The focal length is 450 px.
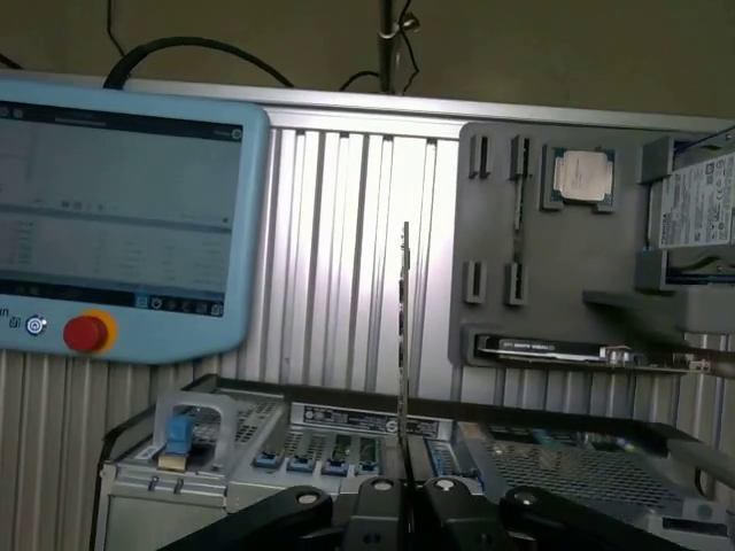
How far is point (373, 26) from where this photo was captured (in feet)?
4.093

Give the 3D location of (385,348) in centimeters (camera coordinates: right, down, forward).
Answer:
(1.7, 6.1, 41.2)

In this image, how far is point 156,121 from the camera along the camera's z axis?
0.381m

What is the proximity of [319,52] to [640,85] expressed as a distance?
35.30 inches

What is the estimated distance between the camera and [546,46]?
1245 mm

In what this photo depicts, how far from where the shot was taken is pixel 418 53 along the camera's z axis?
1.247 meters

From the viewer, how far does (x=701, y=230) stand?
1.067 ft

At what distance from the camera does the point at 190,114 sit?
0.378 metres

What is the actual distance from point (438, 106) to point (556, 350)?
23.5cm

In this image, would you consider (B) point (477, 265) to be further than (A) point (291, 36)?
No

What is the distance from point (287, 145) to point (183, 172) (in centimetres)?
9.4

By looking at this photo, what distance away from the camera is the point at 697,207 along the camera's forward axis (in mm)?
331

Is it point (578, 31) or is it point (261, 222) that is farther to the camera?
point (578, 31)

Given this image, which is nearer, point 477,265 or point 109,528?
point 109,528

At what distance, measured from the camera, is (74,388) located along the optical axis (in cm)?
41.2

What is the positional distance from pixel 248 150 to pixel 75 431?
0.986ft

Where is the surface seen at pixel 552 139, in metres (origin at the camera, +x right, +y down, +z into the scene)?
(0.164, -0.125, 0.397)

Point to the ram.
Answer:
[403, 334]
